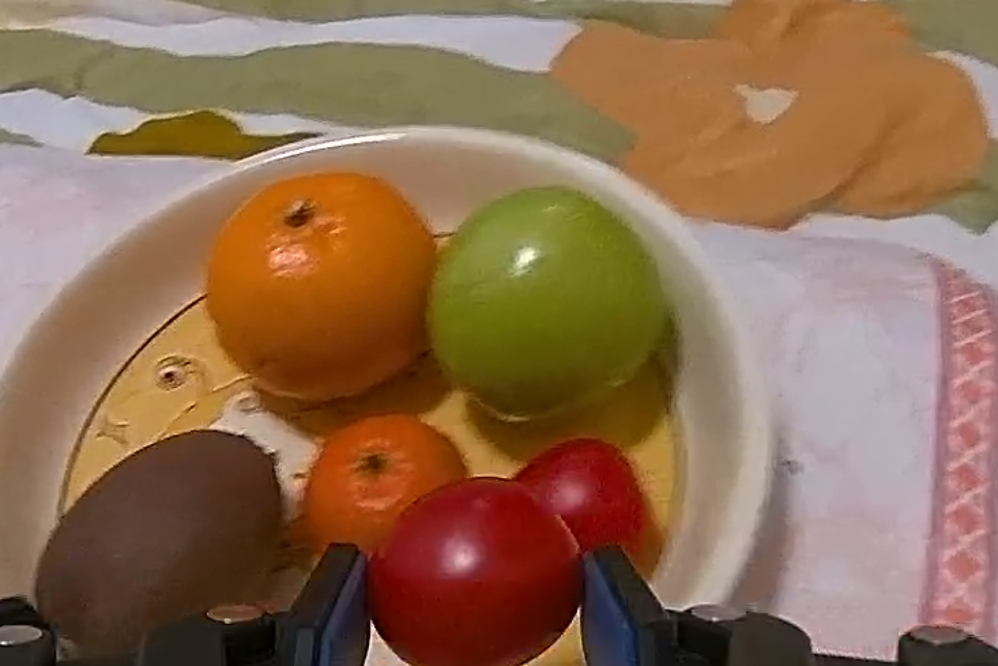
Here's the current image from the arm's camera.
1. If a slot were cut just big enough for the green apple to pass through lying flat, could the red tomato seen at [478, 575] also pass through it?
yes
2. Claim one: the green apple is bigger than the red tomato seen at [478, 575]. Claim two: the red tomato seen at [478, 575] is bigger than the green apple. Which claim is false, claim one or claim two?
claim two
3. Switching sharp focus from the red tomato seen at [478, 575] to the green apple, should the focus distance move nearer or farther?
farther
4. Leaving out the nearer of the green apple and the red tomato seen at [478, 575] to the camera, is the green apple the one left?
yes
